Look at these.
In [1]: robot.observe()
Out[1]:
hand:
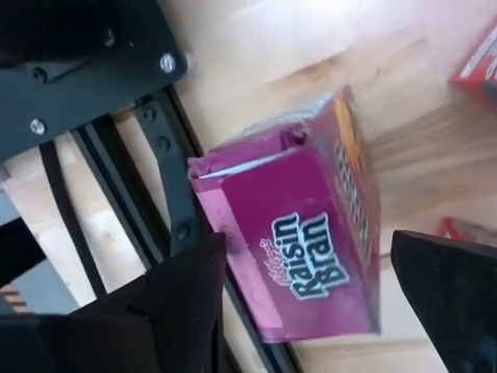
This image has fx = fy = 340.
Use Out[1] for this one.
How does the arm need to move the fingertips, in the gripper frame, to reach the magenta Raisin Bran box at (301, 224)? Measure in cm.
Left by 0.3 cm, then up by 1.4 cm, then back by 1.1 cm
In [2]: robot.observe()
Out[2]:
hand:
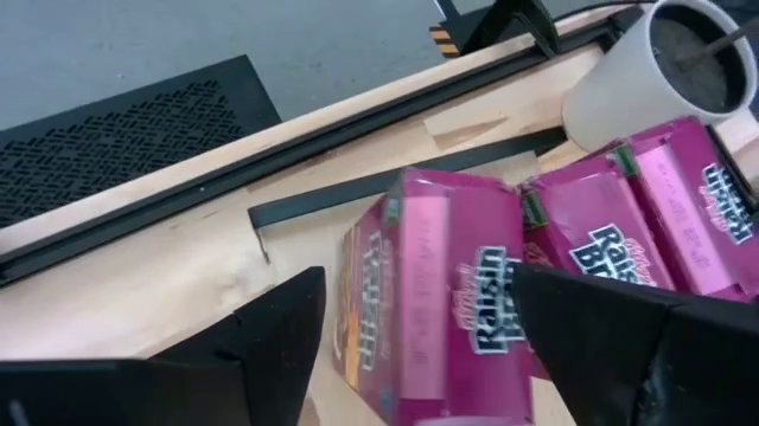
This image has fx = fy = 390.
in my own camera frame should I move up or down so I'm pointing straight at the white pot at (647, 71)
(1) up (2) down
1
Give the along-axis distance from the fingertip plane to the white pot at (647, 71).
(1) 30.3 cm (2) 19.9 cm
1
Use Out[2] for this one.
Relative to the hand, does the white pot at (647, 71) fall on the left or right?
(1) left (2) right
2
